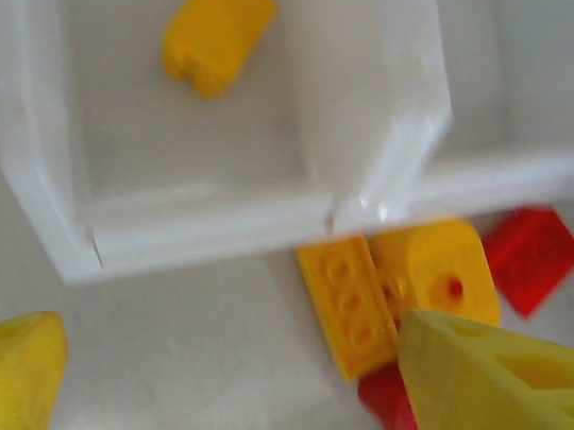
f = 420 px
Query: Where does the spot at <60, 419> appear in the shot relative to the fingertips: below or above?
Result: Below
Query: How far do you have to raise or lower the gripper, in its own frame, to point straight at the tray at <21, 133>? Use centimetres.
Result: Up 3.5 cm
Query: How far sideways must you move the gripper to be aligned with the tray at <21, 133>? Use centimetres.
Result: Left 5.4 cm
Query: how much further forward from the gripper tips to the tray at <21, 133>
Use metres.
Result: 0.034 m
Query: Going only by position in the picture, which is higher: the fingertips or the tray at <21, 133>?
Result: The tray at <21, 133>
